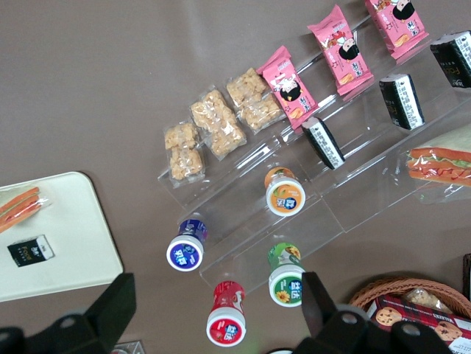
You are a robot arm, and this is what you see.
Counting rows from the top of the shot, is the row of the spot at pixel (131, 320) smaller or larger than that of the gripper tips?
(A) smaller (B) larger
(B)
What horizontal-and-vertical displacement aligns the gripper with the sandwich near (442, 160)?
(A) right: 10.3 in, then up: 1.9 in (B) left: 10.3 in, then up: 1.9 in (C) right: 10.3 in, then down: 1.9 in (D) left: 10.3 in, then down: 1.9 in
(A)
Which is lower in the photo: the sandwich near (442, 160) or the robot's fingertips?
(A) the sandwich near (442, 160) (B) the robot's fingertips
(B)
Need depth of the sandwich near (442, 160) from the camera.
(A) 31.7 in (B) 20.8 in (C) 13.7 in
(C)
